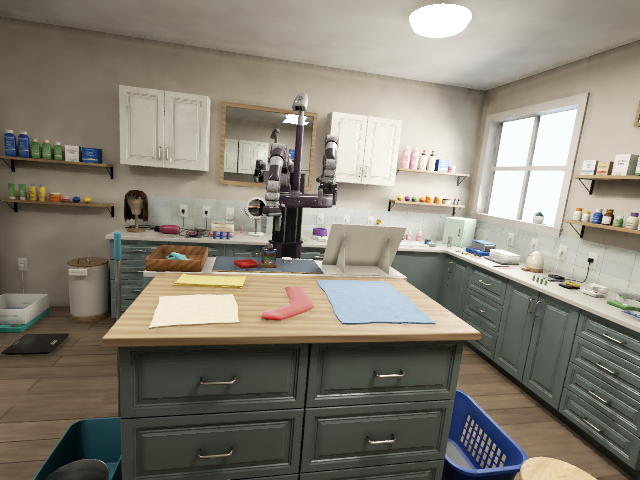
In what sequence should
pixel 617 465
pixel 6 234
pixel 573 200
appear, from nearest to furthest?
pixel 617 465, pixel 573 200, pixel 6 234

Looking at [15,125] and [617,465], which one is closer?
[617,465]

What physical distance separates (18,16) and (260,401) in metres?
3.555

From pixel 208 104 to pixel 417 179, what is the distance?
2.209m

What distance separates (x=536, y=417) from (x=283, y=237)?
2.037 meters

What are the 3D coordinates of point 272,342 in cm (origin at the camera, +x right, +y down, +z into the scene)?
(-14.8, 32.0, 110.0)

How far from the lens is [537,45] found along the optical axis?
251.0 cm

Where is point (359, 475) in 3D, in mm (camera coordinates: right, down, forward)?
(148, 880, 1319)

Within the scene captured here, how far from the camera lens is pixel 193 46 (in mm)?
3128

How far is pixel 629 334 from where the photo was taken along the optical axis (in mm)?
1810

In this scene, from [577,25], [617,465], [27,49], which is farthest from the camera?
[27,49]

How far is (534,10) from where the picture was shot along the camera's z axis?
6.682 ft

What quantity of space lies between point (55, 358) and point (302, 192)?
208.4 cm

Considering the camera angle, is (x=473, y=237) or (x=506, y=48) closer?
(x=506, y=48)

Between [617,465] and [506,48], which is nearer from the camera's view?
[617,465]

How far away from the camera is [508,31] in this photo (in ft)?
7.644

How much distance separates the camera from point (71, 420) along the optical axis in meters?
1.897

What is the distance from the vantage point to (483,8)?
2.062m

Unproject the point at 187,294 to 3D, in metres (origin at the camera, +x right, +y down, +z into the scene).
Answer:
(-0.520, 0.214, 1.386)

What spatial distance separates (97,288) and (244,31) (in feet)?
7.954

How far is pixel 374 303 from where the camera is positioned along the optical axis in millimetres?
1447

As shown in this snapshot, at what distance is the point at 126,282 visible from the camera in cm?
291.5

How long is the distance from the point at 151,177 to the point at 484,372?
3308mm
